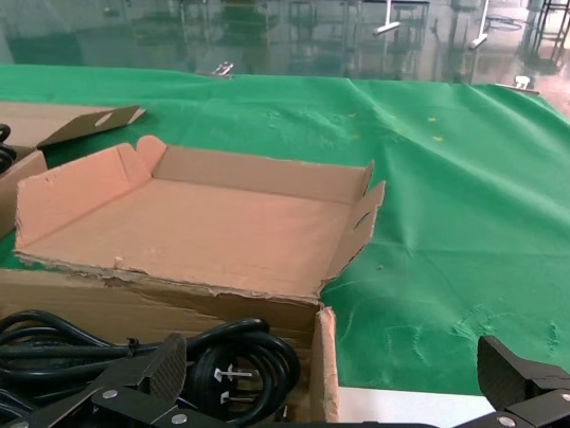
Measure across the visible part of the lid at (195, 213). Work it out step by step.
Physical size ≈ 26.8 cm
Endpoints: (19, 191), (370, 236)
Size in pixels = √((370 - 19)² + (236 - 191)²) = 354 px
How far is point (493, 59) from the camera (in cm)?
298.7
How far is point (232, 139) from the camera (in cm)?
53.0
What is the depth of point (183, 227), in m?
0.355
